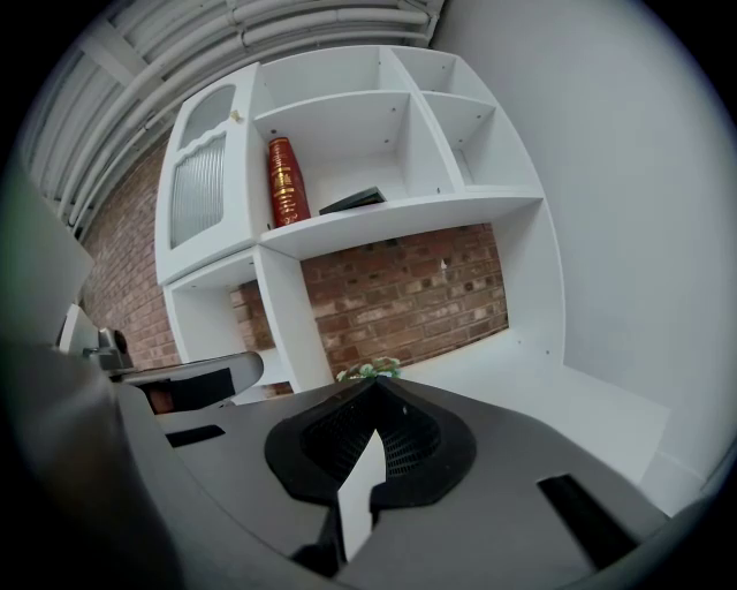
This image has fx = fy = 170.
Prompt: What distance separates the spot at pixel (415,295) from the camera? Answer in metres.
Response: Along the camera's viewing axis, the spot at pixel (415,295) is 0.612m out.

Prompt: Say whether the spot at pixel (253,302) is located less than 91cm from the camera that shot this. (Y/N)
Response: Y

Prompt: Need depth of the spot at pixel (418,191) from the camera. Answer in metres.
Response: The z-distance from the camera to the spot at pixel (418,191) is 0.447m.

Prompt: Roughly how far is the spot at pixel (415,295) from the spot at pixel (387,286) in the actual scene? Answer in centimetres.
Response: The spot at pixel (415,295) and the spot at pixel (387,286) are 10.6cm apart.

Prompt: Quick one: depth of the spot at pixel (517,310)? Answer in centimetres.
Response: From where the picture was taken, the spot at pixel (517,310) is about 53.1cm away.

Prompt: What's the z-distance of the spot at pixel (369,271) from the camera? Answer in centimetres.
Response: From where the picture was taken, the spot at pixel (369,271) is about 59.2cm away.

